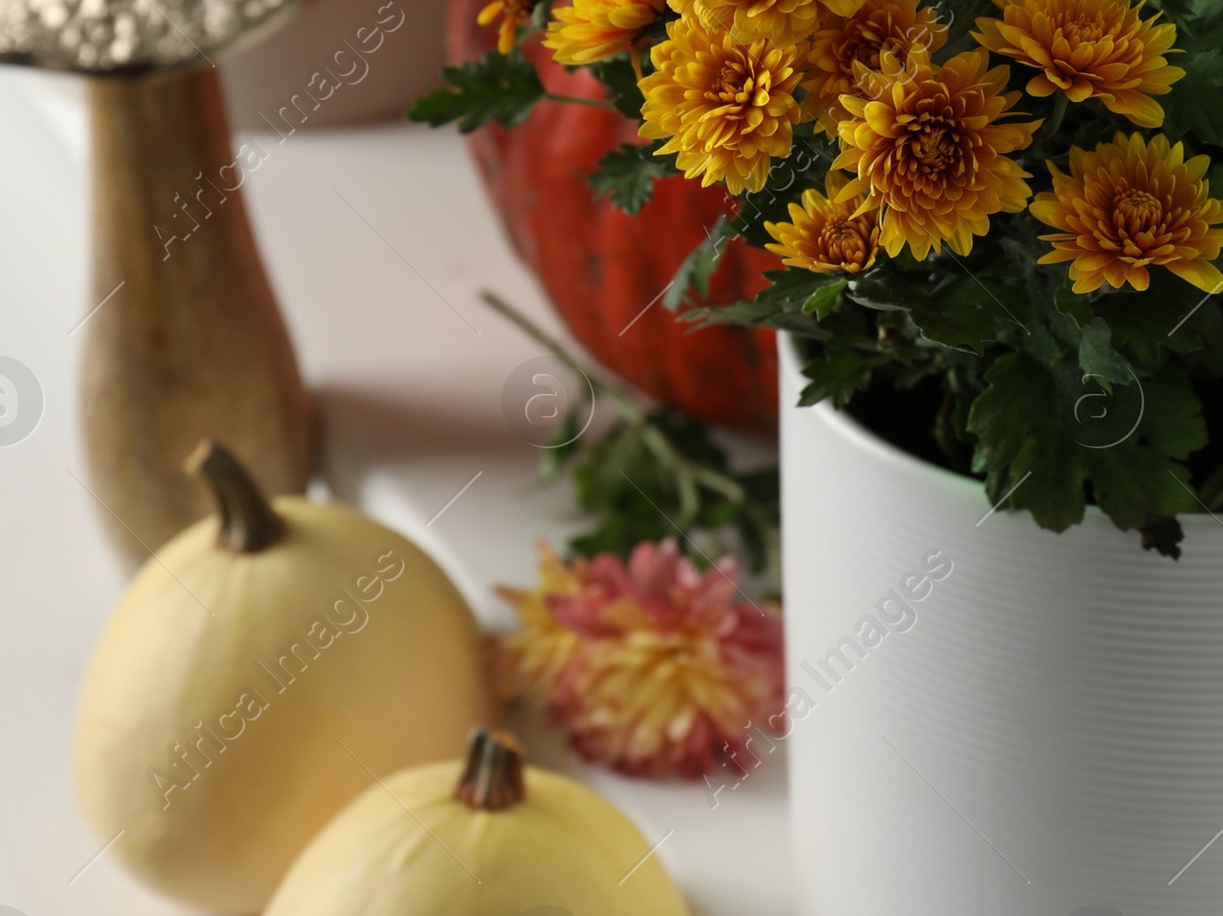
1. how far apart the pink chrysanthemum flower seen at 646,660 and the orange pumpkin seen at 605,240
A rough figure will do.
Approx. 11 cm.
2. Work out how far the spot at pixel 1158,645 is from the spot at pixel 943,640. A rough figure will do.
Approx. 4 cm.
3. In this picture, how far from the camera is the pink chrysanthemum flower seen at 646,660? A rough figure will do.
Approx. 70 cm.
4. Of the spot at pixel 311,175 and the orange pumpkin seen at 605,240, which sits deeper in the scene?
The spot at pixel 311,175.
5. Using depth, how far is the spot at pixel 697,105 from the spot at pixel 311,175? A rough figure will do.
Approx. 48 cm.
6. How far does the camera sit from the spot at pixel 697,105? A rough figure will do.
Approx. 49 cm.
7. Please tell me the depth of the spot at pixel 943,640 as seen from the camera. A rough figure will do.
Approx. 56 cm.
